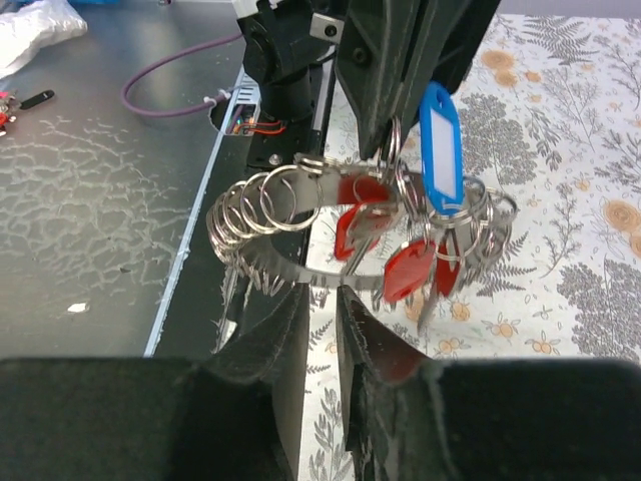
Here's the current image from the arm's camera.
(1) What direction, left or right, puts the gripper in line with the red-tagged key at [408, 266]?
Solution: Right
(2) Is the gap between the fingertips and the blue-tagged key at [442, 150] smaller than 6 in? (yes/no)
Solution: Yes
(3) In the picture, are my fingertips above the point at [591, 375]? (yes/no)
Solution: Yes
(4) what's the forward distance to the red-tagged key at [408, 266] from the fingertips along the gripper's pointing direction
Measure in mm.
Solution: 8 mm
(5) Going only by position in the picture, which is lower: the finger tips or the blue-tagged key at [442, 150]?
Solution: The finger tips
